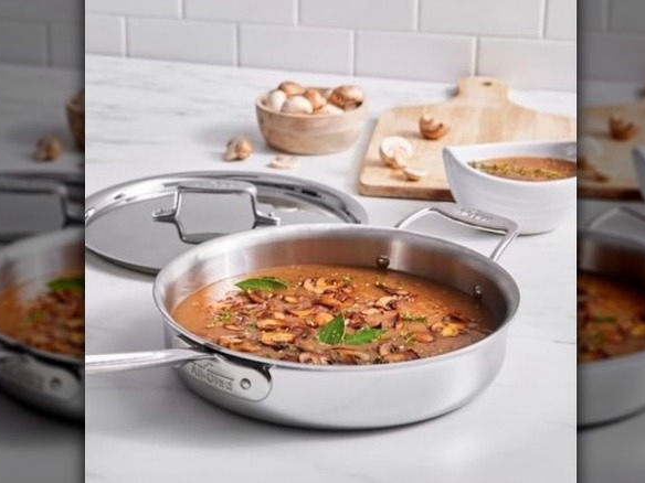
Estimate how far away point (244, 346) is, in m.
1.538
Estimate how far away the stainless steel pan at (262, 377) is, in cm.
137.8
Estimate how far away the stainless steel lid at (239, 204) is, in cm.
193.6
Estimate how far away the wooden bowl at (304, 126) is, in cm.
209.6
